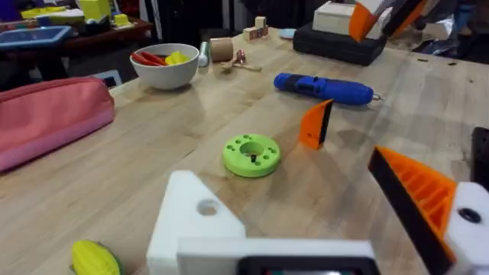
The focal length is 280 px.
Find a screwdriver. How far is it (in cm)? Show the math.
Location: (348, 92)
Opposite edges: (274, 82), (383, 98)
Apparent size = sqrt((383 - 274)**2 + (98 - 82)**2) = 110 px
Real size ~ 23.7 cm
Distance from the camera = focal length * real size / apparent size = 280 * 23.7 / 110 = 60.3 cm
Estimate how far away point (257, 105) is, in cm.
58.5
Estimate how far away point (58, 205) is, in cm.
37.4
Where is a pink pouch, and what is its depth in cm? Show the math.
Location: (53, 111)
Opposite edges: (35, 84), (60, 145)
Apparent size = sqrt((60 - 35)**2 + (145 - 84)**2) = 66 px
Real size ~ 10.8 cm
Distance from the camera = focal length * real size / apparent size = 280 * 10.8 / 66 = 45.8 cm
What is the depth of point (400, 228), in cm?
33.9
